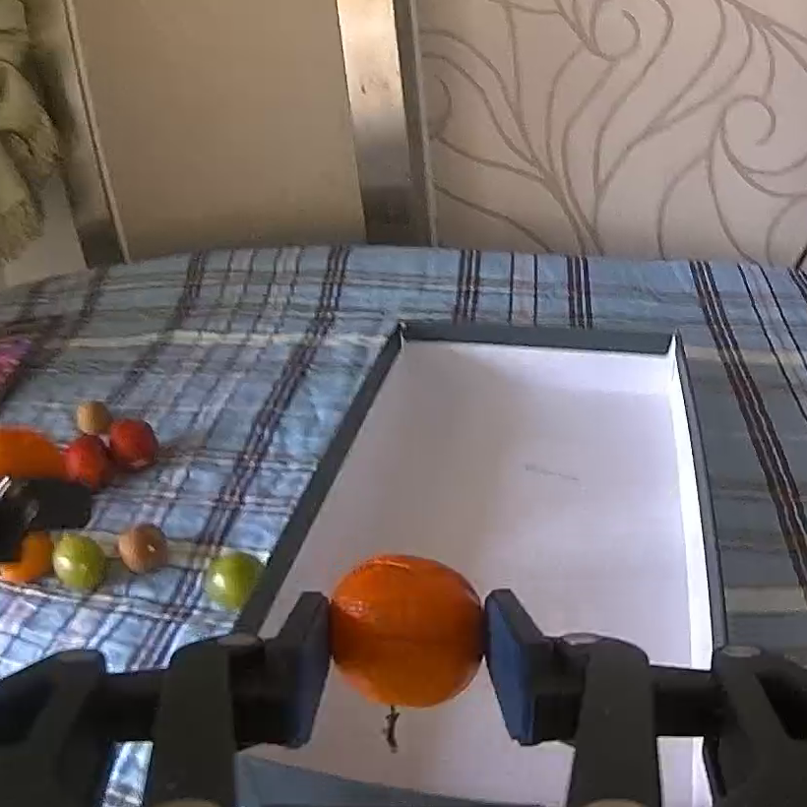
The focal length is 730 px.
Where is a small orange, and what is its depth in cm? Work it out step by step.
Pixel: (403, 617)
Edges: (407, 555), (407, 706)
Span in the image = 706 - 555 = 151 px
Physical span: about 2.8 cm
Depth = focal length * physical span / span in the image = 730 * 2.8 / 151 = 13.5 cm
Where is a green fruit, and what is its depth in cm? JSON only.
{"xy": [76, 560], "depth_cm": 32.9}
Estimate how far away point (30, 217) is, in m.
0.672
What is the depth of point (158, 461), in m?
0.421
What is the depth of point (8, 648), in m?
0.300
